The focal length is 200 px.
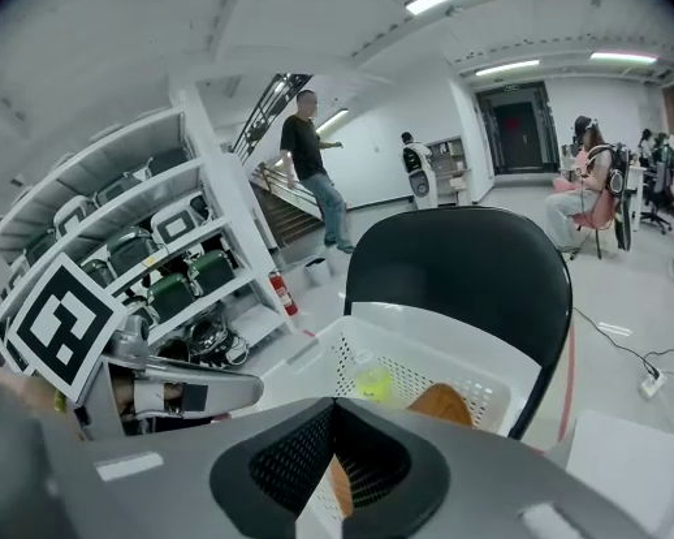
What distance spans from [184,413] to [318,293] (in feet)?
6.55

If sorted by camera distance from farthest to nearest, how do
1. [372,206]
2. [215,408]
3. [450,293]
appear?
[372,206] → [450,293] → [215,408]

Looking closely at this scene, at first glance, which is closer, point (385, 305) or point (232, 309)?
point (385, 305)

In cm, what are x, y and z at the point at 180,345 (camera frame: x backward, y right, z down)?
(-122.4, -123.8, 55.5)

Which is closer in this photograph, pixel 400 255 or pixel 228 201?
pixel 400 255

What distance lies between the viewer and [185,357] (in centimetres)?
115.4

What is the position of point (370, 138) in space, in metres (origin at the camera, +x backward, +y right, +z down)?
(-4.103, 0.731, -2.959)

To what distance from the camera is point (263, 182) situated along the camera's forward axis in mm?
5590

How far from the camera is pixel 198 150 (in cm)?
107.8

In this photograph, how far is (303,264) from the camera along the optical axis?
229.1cm

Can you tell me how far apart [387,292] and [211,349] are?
134.7 centimetres

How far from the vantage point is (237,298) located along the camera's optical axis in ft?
6.36

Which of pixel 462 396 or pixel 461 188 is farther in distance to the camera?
pixel 461 188

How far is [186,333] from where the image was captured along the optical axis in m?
1.29

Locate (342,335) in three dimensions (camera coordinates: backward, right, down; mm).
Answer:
(-419, 13, 145)

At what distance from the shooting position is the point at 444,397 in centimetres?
25.4

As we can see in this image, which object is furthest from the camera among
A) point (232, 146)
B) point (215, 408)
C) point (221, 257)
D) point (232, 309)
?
point (232, 146)

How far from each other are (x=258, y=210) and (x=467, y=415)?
4144mm

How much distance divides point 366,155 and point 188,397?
5.15 metres

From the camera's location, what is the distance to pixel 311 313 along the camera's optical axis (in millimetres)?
1776

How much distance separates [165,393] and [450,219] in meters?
0.40

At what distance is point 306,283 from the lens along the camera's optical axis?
2296mm

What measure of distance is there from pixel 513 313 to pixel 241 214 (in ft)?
6.09
